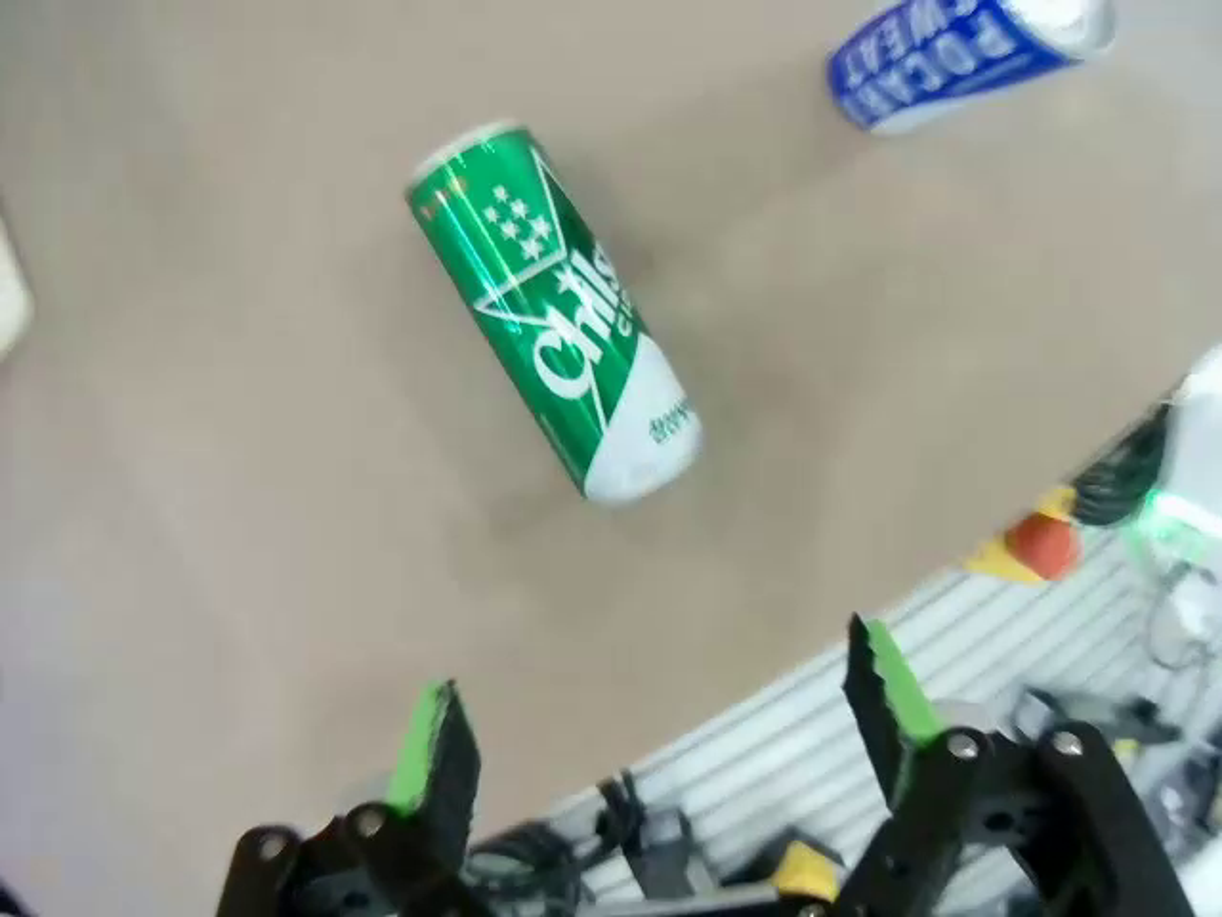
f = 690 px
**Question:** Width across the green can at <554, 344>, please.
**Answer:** 49 mm

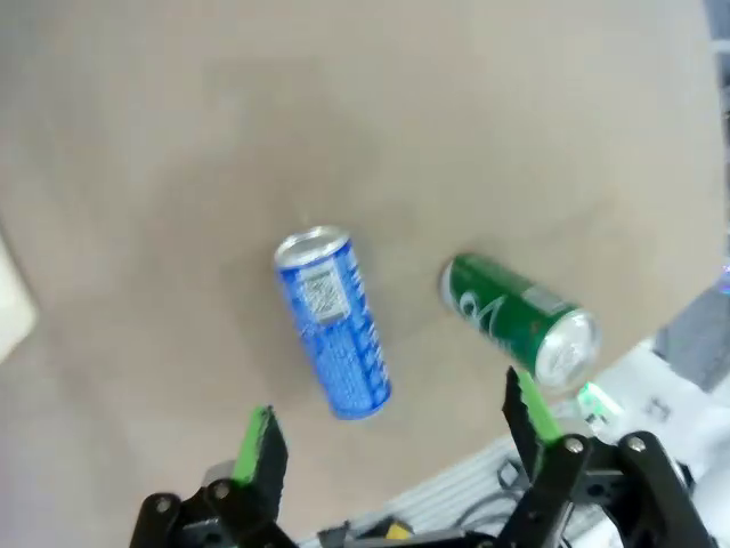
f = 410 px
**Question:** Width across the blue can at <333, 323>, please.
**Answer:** 51 mm

